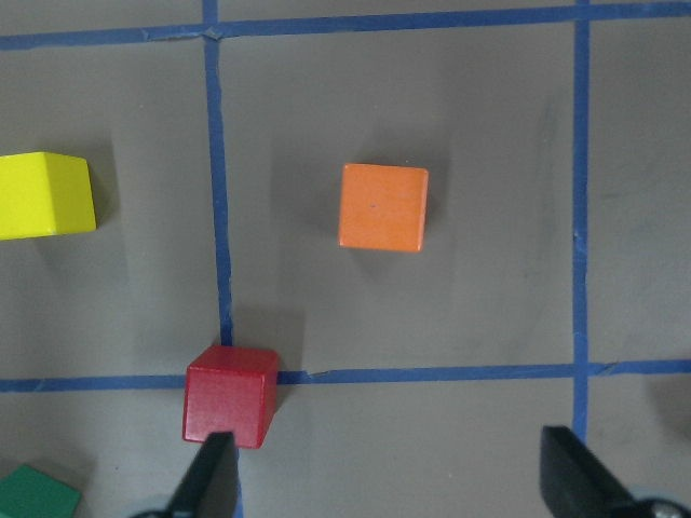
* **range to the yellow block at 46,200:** 295 millimetres.
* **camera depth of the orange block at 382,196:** 290 millimetres.
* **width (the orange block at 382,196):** 48 millimetres.
